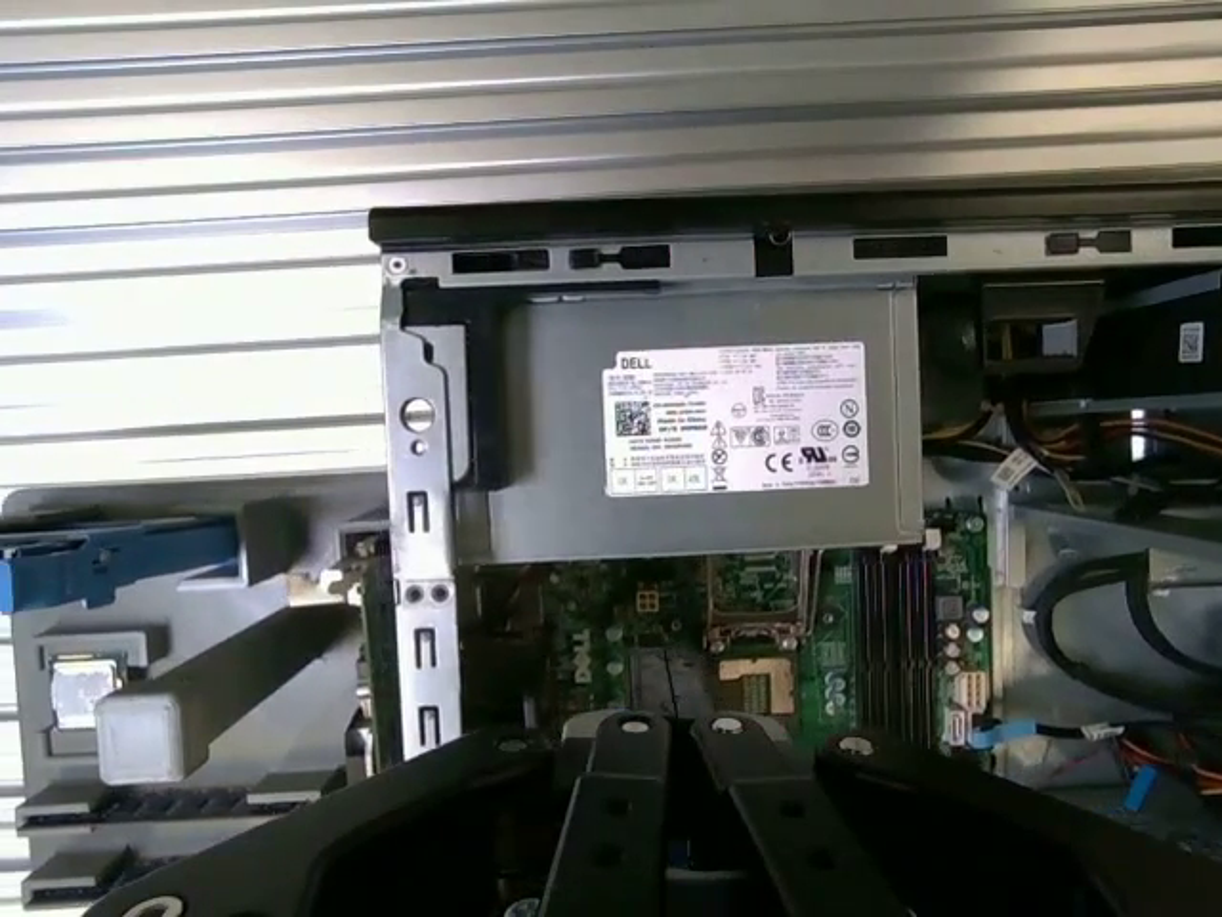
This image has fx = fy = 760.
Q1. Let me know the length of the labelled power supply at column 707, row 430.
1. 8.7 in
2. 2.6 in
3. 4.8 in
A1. 3

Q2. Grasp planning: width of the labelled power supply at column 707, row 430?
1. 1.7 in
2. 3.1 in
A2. 2

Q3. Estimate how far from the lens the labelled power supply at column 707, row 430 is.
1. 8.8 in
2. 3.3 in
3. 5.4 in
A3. 1

